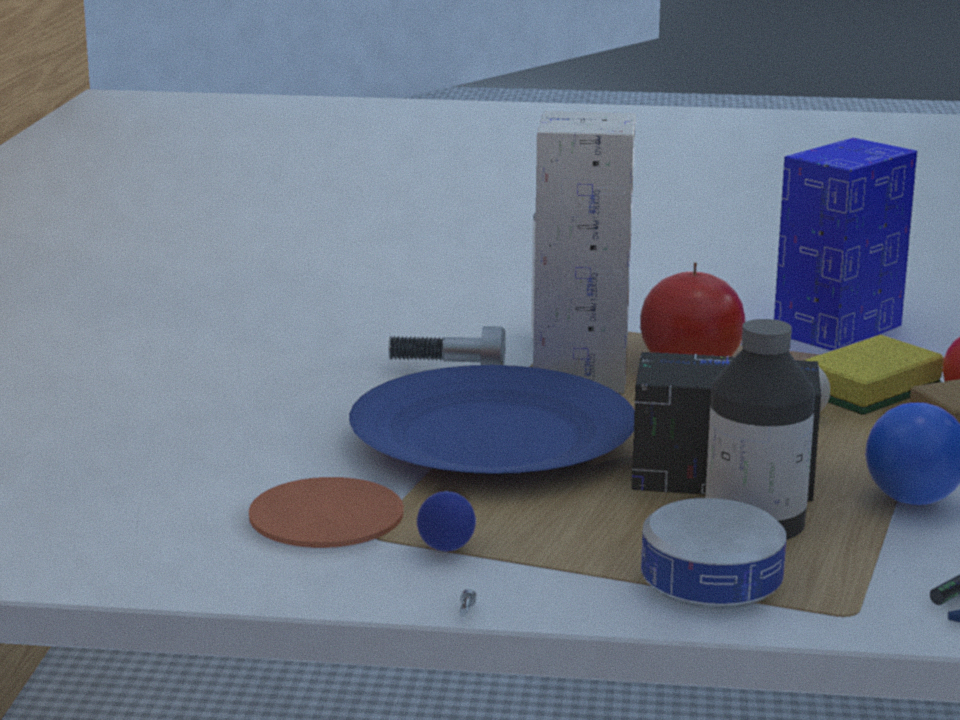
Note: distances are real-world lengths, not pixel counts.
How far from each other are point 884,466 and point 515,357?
14.86 inches

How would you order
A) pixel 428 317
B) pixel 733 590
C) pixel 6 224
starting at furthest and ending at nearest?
pixel 6 224 → pixel 428 317 → pixel 733 590

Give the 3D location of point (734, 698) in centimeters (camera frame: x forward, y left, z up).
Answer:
(226.3, -31.9, -42.4)

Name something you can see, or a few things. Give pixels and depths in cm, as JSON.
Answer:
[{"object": "box", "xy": [844, 241], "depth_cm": 143.3}, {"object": "bottle", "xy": [762, 427], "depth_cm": 110.6}]

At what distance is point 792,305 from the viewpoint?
1.49m

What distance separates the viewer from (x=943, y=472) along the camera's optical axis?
115.2cm

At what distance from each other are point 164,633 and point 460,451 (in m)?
0.28

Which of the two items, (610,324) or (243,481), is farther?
(610,324)

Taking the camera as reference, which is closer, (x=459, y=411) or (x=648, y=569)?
(x=648, y=569)

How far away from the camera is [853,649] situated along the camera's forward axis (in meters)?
1.01

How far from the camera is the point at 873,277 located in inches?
58.16

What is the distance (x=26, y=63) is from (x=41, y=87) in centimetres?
5.9

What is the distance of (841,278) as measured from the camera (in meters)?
1.44

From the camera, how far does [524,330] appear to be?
1514 mm

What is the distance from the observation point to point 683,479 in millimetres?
1198

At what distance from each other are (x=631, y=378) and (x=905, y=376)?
207mm

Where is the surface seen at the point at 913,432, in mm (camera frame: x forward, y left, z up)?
(1154, -277, -46)

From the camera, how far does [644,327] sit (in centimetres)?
140.3
